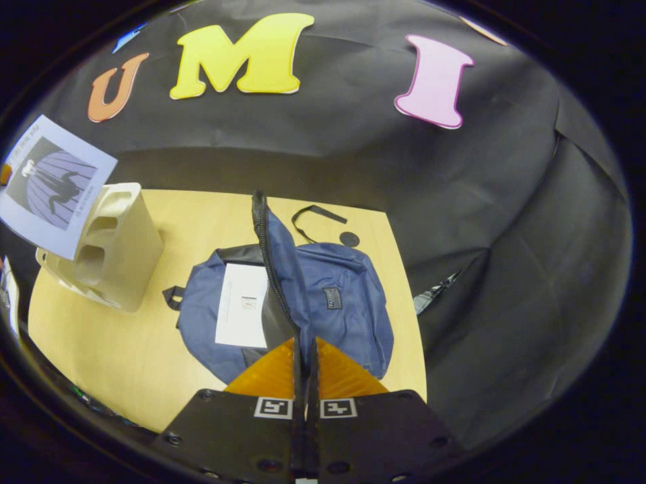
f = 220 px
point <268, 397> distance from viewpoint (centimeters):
6.4
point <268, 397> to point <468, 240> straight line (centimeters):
79.1
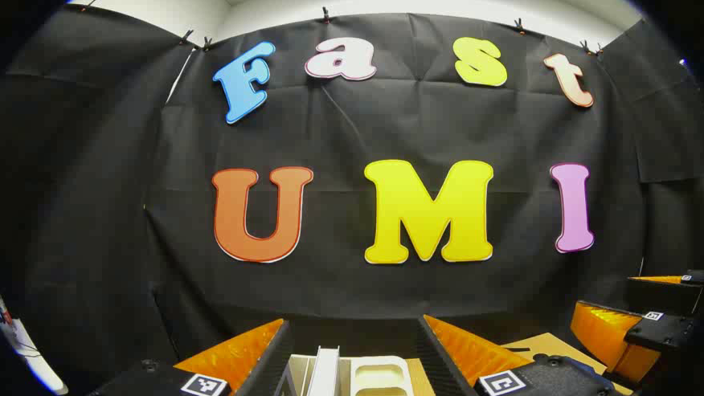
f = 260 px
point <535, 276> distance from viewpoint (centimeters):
55.5
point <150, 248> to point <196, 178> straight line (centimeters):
28.6
